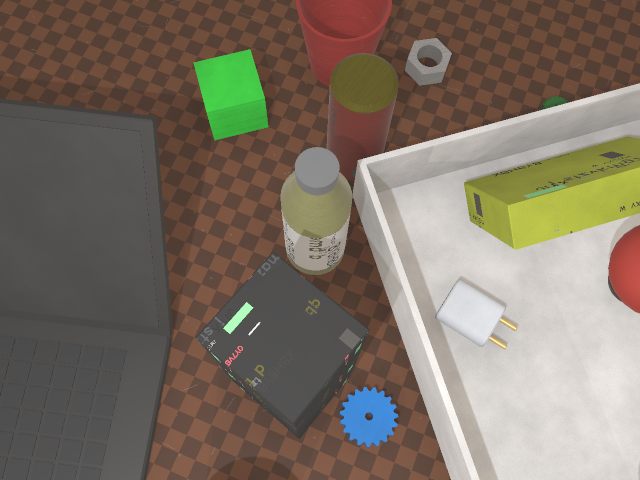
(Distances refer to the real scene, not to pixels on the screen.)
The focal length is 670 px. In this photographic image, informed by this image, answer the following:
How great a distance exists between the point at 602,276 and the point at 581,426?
0.135m

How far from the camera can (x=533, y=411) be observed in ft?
1.843

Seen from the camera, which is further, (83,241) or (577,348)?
(577,348)

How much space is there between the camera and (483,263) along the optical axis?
0.603m

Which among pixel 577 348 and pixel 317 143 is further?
pixel 317 143

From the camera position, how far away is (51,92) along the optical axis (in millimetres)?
657

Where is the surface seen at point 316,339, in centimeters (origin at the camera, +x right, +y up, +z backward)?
(-0.2, -5.6, -37.9)

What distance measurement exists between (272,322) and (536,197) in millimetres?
254

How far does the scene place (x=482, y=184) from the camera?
1.920 ft

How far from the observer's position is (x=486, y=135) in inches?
22.63

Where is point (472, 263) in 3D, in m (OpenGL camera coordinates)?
(0.137, -0.021, -0.603)

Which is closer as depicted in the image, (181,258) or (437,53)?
(181,258)

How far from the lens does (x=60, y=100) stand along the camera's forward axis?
655 mm

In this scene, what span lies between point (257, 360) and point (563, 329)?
325mm

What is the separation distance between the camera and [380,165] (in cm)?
56.6

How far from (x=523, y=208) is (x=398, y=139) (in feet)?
0.542

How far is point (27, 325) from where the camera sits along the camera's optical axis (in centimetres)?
57.0
